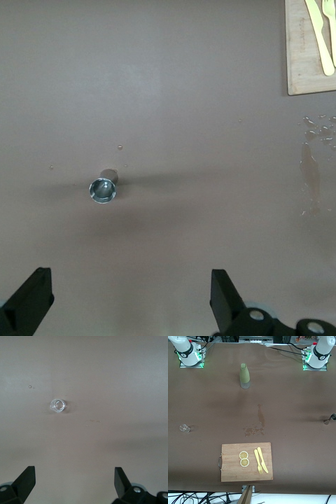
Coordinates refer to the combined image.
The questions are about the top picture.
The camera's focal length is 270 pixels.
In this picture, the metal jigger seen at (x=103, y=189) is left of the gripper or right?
Hmm, left.
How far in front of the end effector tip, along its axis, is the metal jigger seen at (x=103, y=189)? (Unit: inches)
Close to 14.1 inches.
